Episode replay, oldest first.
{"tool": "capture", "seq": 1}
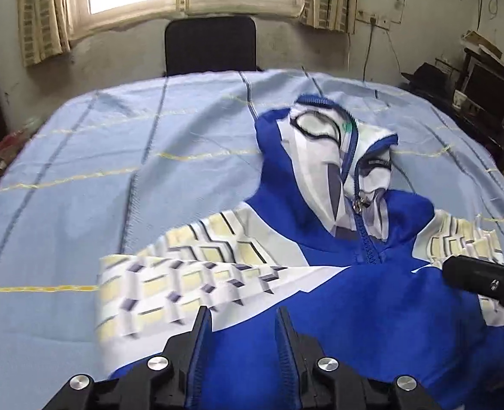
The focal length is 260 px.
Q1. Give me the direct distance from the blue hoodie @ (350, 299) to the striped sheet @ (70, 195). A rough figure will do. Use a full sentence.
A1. As the crow flies, the blue hoodie @ (350, 299) to the striped sheet @ (70, 195) is 293 millimeters.

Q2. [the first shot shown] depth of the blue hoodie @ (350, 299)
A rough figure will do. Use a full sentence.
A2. By my estimate, the blue hoodie @ (350, 299) is 149 millimeters from the camera.

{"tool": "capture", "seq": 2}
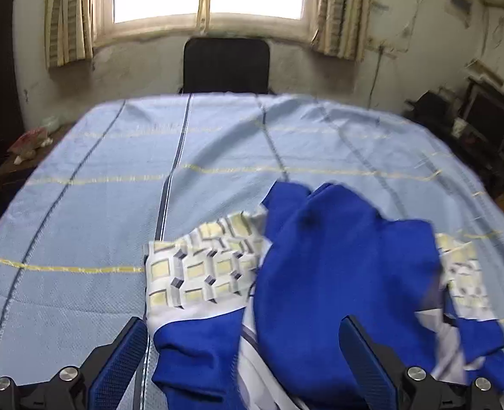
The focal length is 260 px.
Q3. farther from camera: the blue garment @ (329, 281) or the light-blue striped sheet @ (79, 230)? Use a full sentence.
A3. Of the pair the blue garment @ (329, 281) and the light-blue striped sheet @ (79, 230), the one farther out is the light-blue striped sheet.

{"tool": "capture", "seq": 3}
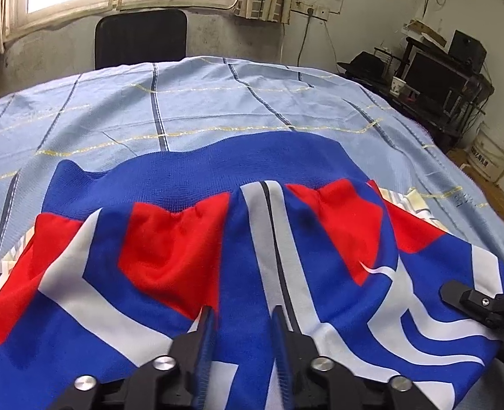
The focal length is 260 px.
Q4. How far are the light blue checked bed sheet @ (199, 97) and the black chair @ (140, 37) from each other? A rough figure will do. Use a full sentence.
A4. From the light blue checked bed sheet @ (199, 97) to the black chair @ (140, 37) it is 949 millimeters.

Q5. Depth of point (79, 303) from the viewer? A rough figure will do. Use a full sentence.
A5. Point (79, 303) has a depth from the camera of 94 millimeters.

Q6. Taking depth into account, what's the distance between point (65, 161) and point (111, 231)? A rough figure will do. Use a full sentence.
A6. The straight-line distance between point (65, 161) and point (111, 231) is 84 millimeters.

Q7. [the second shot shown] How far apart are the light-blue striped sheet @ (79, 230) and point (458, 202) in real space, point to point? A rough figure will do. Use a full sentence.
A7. The light-blue striped sheet @ (79, 230) and point (458, 202) are 585 millimeters apart.

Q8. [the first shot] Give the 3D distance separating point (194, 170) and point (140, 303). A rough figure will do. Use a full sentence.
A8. Point (194, 170) and point (140, 303) sit about 173 millimeters from each other.

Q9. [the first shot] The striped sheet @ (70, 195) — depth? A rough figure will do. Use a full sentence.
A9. The depth of the striped sheet @ (70, 195) is 249 millimeters.

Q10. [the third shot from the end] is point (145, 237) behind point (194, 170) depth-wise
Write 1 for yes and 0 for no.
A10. 0

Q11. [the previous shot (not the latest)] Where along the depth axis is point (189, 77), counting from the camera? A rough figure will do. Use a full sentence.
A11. From where the picture was taken, point (189, 77) is about 1196 millimeters away.

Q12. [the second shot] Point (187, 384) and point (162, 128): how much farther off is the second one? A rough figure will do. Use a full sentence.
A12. The distance from the camera to point (162, 128) exceeds that to point (187, 384) by 342 millimeters.

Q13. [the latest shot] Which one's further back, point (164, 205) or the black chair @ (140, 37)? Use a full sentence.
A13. Of the pair point (164, 205) and the black chair @ (140, 37), the one farther out is the black chair @ (140, 37).

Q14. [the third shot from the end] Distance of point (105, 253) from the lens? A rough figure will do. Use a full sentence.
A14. Point (105, 253) lies at roughly 195 millimeters from the camera.

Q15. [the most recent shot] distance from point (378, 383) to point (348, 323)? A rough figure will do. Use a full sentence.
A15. Measured in 3D, the distance from point (378, 383) to point (348, 323) is 41 millimeters.

